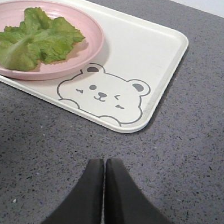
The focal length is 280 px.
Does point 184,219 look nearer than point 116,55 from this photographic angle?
Yes

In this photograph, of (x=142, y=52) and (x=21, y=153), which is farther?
(x=142, y=52)

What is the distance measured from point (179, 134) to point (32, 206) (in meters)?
0.192

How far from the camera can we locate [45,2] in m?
0.479

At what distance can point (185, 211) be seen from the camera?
0.912ft

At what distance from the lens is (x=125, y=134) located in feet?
1.102

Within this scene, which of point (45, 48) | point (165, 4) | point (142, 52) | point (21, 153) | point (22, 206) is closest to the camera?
point (22, 206)

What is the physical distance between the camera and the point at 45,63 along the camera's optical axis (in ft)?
1.291

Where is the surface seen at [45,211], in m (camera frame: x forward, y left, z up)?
(0.256, 0.060, -0.090)

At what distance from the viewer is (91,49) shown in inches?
16.98

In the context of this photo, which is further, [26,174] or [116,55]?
[116,55]

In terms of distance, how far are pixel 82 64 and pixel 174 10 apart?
0.334m

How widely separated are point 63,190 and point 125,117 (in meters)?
0.124

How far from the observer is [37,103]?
349 mm

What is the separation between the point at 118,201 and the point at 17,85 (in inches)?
11.83

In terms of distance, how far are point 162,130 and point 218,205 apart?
0.345ft

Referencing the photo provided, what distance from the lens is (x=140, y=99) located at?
382 mm

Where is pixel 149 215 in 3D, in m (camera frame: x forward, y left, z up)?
(0.077, -0.010, -0.028)

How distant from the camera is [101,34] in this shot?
1.419 feet

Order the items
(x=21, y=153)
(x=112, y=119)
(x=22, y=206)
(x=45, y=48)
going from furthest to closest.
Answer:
1. (x=45, y=48)
2. (x=112, y=119)
3. (x=21, y=153)
4. (x=22, y=206)

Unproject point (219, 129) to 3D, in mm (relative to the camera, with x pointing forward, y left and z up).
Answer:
(368, -138, -22)

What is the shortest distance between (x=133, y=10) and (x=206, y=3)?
0.166 meters

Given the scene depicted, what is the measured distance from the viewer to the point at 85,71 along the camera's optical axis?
40.6 cm
